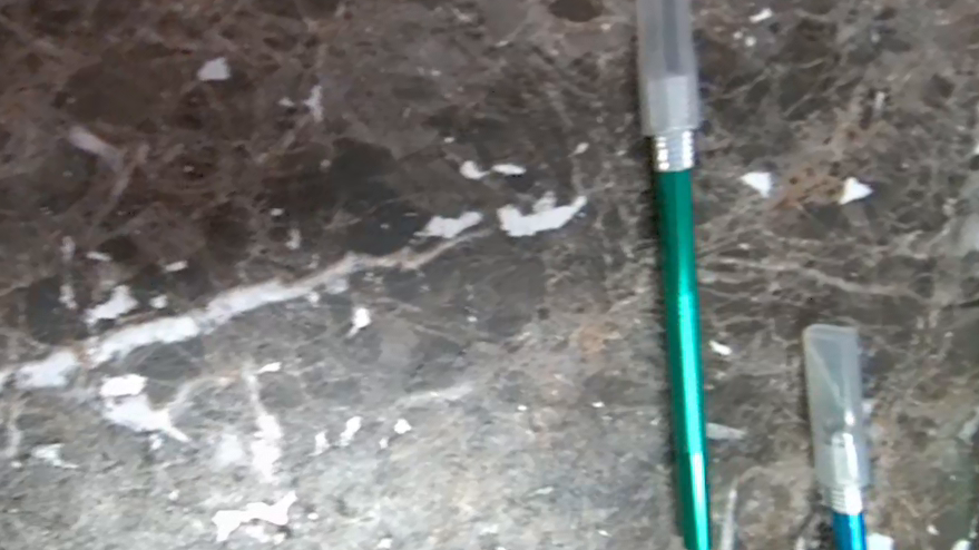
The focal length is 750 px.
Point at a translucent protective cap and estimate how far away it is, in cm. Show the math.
Position in the image: (830, 341)
Endpoints: (829, 325), (845, 513)
Apparent span = √((845 - 829)² + (513 - 325)²) = 189 px
True span ≈ 4.8 cm
Depth = focal length × true span / apparent span = 750 × 4.8 / 189 = 19.0 cm
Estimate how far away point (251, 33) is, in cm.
15.7
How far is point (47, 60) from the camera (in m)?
0.150
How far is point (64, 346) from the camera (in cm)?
16.1
